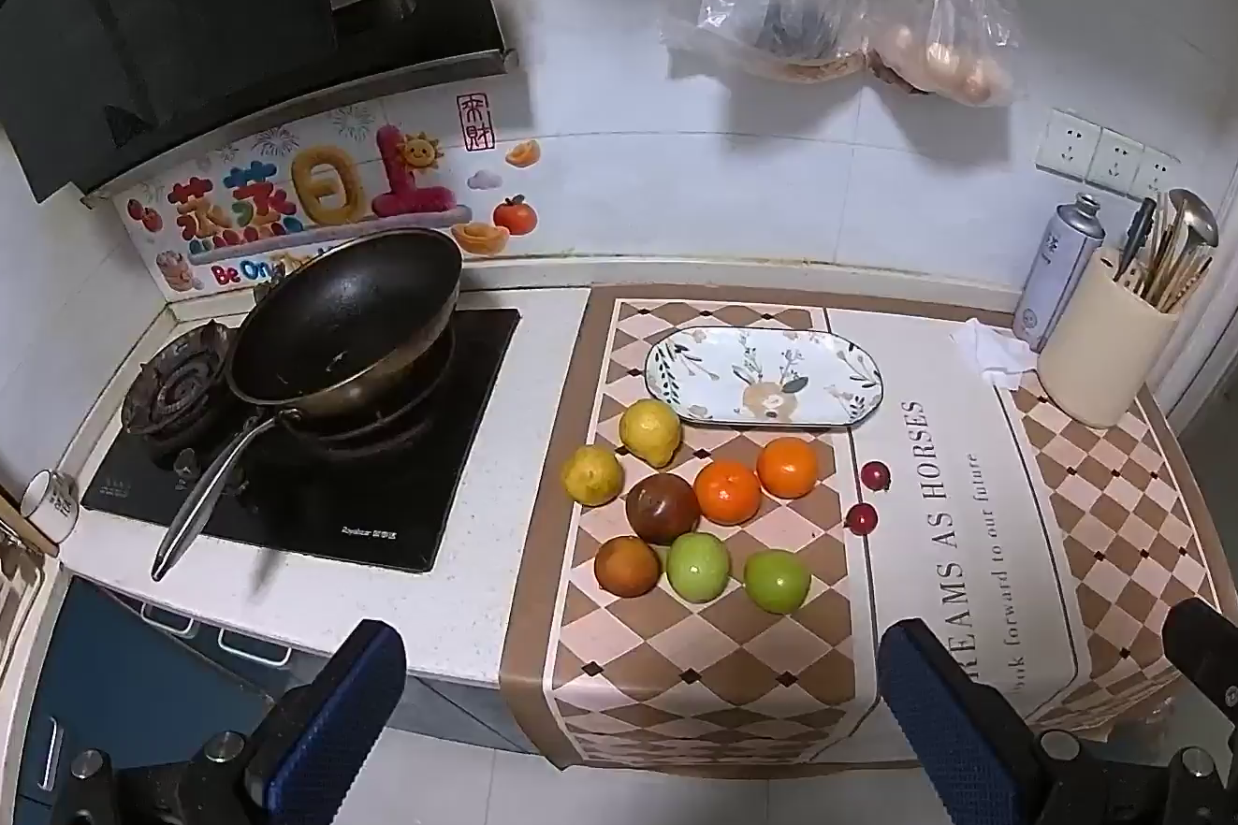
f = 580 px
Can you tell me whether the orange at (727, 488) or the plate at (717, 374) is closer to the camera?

the orange

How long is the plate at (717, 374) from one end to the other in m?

about 0.279 m

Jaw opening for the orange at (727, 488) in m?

about 0.062 m

